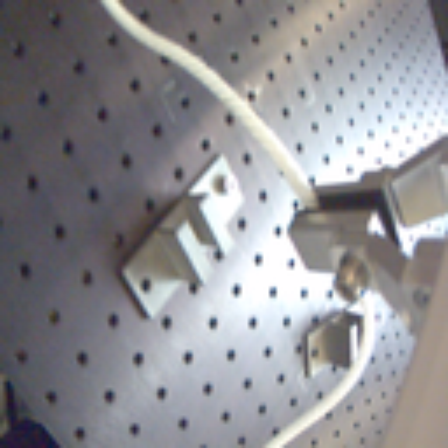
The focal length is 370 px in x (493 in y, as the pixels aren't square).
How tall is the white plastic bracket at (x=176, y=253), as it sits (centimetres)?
2.9cm
